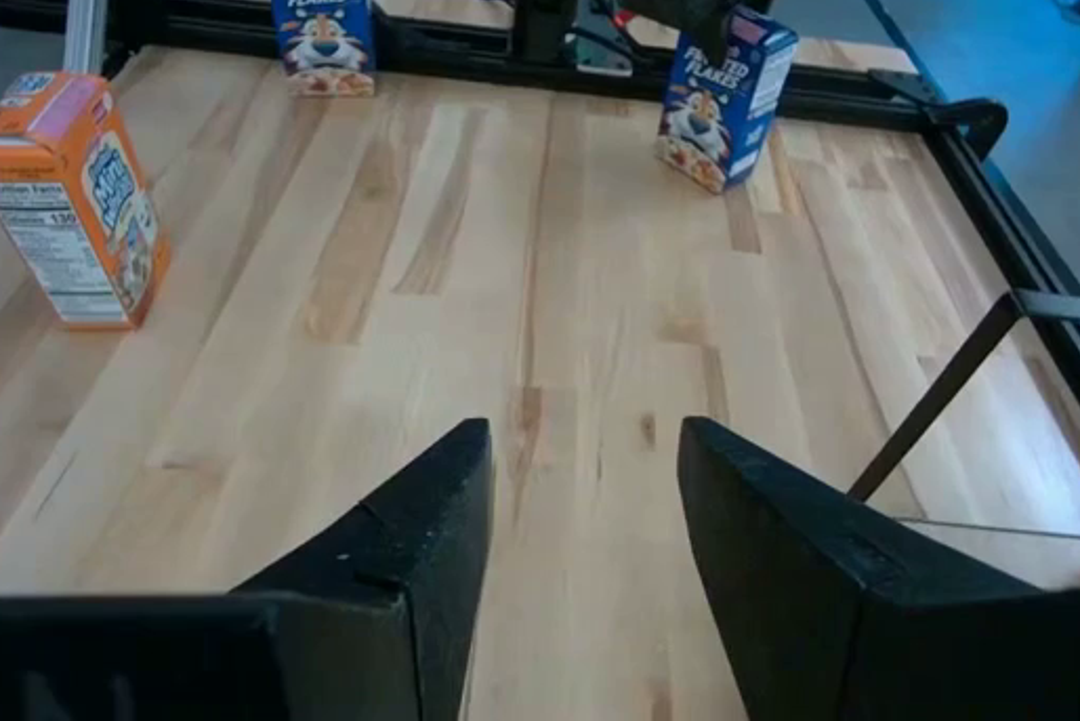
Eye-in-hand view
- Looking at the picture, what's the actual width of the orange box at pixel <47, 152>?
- Approximately 7.8 cm.
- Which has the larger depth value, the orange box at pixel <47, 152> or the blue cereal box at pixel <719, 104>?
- The blue cereal box is further away.
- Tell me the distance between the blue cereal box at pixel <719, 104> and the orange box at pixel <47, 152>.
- 41.7 cm or so.
